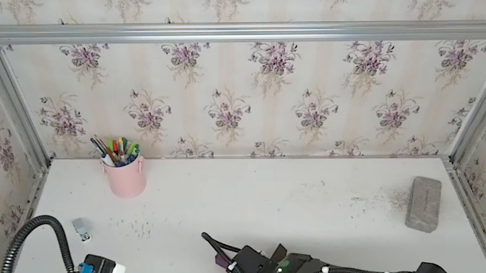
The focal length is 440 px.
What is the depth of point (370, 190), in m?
1.16
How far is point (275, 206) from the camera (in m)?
1.12
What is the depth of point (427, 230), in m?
1.07
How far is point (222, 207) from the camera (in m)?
1.12
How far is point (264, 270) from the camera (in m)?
0.73
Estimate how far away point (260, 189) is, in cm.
115.9
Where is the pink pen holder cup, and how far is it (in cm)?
(125, 186), 112.9 cm
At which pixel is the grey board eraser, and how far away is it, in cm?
(424, 198), 110.4 cm
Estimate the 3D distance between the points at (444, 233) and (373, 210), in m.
0.18
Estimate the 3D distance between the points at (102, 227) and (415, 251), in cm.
76.1
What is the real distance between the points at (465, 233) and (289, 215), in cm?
43.7
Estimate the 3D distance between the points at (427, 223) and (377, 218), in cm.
11.5
